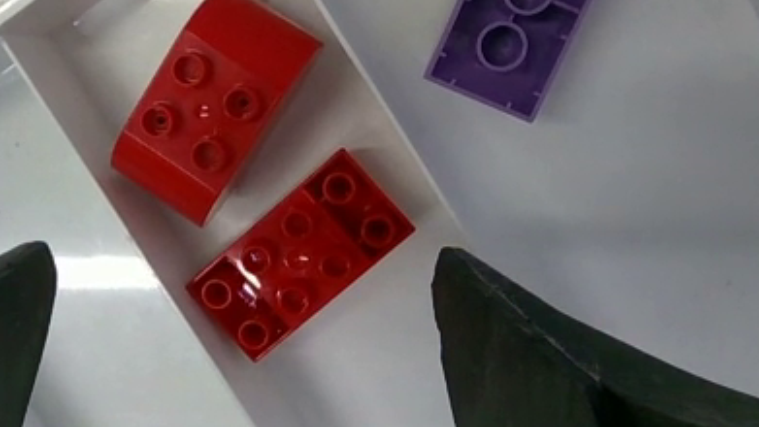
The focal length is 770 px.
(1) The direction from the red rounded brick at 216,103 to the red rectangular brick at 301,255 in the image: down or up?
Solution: down
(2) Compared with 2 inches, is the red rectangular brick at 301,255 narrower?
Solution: yep
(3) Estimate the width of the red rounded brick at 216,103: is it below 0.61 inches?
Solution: nope
